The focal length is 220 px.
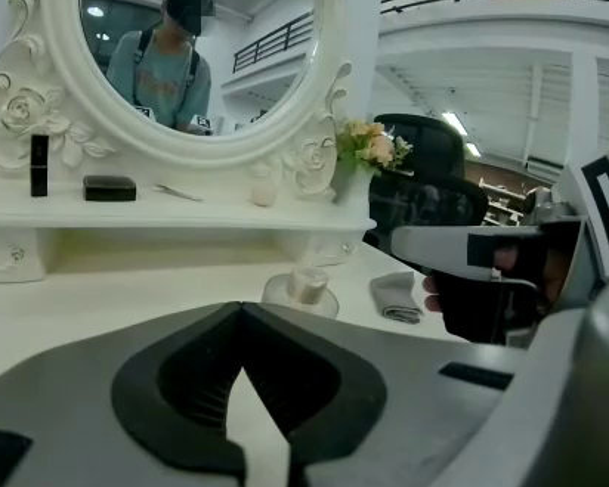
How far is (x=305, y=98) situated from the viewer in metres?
0.377

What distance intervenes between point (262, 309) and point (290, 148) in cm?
36.5

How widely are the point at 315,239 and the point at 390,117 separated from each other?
49.8 cm

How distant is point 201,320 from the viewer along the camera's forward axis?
3.42 inches

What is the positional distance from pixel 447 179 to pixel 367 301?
18.19 inches

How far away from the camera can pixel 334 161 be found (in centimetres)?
48.9

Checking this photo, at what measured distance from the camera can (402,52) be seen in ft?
6.236

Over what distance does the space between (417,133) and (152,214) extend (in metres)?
0.671

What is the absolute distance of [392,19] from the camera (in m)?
1.792

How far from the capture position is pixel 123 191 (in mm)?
204

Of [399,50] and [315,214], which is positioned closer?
[315,214]

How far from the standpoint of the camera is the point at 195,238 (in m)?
0.353

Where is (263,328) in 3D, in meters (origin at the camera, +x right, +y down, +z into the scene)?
(-0.016, 0.037, 0.095)

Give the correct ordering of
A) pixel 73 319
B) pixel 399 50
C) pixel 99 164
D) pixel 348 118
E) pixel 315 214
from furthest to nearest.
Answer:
1. pixel 399 50
2. pixel 348 118
3. pixel 315 214
4. pixel 99 164
5. pixel 73 319

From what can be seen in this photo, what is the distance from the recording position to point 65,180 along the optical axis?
0.183m

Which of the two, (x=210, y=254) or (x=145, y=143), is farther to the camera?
(x=210, y=254)

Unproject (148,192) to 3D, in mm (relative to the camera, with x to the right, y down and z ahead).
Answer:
(-219, -66, 260)
